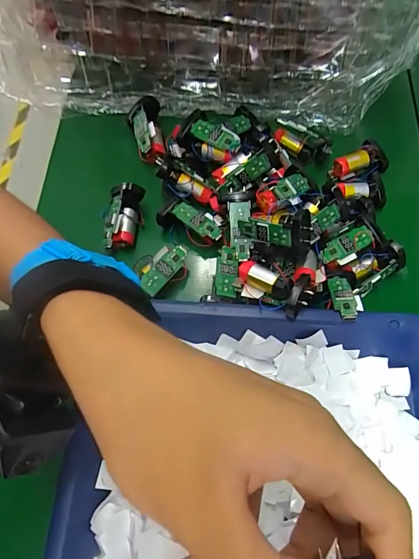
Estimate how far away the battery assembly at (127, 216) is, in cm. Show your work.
Opposite edges: (127, 182), (119, 249)
Real span ≈ 5.2 cm
Span in the image = √((127 − 119)² + (249 − 182)²) = 67 px
Focal length ≈ 380 px
Distance from the camera = focal length × real span ÷ span in the image = 380 × 5.2 ÷ 67 = 29.5 cm
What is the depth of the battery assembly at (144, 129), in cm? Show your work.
Opposite edges: (142, 97), (150, 164)
Real span ≈ 5.8 cm
Span in the image = √((150 − 142)² + (164 − 97)²) = 67 px
Distance from the camera = focal length × real span ÷ span in the image = 380 × 5.8 ÷ 67 = 32.9 cm
